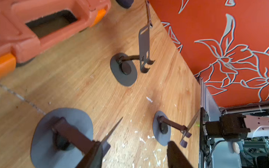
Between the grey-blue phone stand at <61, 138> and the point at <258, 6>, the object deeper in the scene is the point at <258, 6>.
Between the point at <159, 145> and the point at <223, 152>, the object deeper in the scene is the point at <223, 152>.
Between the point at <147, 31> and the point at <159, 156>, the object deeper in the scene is the point at <159, 156>.
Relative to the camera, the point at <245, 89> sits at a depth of 0.716 m.
